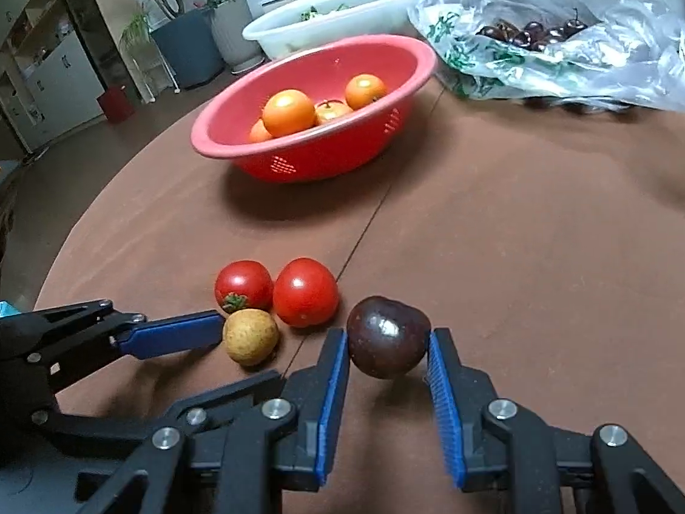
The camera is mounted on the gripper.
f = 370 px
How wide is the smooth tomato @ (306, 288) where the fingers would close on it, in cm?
3.1

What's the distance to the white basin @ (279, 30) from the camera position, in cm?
32.5

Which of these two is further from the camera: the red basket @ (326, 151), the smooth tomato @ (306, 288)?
red basket

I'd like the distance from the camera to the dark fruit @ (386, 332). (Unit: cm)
11.4

